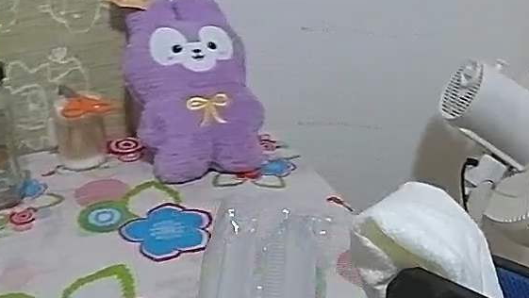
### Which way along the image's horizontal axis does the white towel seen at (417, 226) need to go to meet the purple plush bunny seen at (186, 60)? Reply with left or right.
left

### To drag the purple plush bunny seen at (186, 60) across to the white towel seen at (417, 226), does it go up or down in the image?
down

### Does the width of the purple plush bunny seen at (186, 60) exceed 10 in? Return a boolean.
false

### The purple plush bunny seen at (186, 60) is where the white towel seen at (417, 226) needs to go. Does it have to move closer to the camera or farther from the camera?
farther

